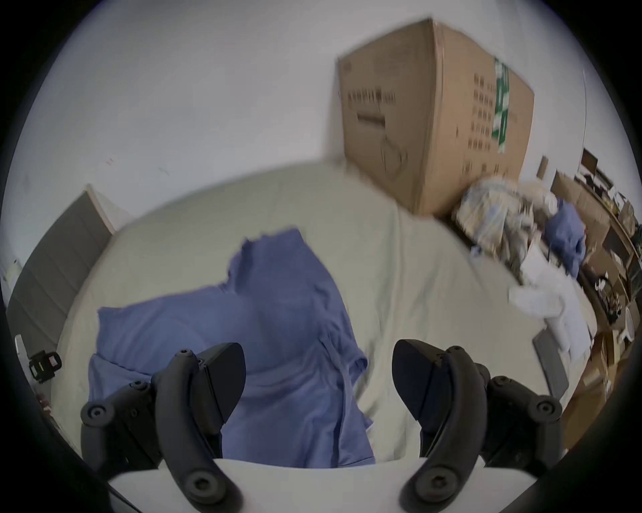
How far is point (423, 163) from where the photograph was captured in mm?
359

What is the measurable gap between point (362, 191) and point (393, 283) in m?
0.350

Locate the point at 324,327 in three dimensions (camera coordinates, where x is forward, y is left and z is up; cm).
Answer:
(25.5, -0.5, -9.8)

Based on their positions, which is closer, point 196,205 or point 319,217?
point 319,217

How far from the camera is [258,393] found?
7.82 inches

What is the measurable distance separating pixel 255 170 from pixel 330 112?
446 mm

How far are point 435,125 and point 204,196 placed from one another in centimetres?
84.4

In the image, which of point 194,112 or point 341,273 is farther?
point 194,112

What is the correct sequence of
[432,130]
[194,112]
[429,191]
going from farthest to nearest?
1. [194,112]
2. [429,191]
3. [432,130]

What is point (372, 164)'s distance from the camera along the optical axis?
23.73 inches

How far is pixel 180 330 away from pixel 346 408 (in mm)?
300

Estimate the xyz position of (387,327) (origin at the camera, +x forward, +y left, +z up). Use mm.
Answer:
(259, -99, -105)

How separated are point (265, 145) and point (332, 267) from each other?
718 millimetres

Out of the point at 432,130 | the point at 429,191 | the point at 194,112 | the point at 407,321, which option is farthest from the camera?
the point at 194,112

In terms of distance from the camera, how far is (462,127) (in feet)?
0.923

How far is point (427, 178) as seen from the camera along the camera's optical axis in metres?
0.374

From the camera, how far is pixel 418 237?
39.2 centimetres

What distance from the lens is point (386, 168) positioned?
0.523m

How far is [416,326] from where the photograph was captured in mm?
254

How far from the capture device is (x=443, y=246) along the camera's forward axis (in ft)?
1.201

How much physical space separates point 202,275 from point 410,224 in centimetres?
49.8

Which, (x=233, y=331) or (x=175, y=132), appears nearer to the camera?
(x=233, y=331)

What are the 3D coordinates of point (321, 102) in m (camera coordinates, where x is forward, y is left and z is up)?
(0.663, -0.003, 0.689)
